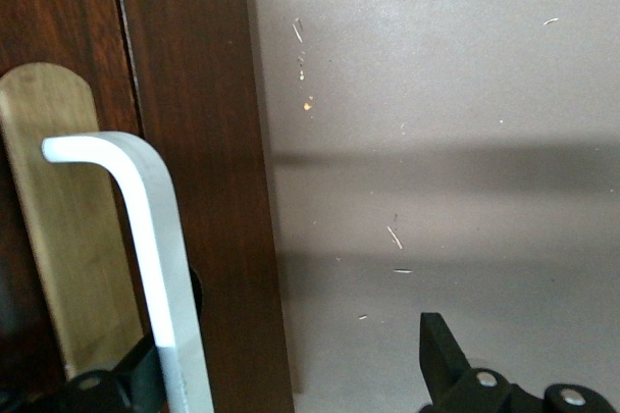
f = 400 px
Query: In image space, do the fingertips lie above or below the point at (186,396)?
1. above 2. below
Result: 1.
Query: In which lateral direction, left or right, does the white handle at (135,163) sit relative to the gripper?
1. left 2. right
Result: 1.
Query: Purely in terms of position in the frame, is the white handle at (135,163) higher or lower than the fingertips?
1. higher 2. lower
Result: 1.
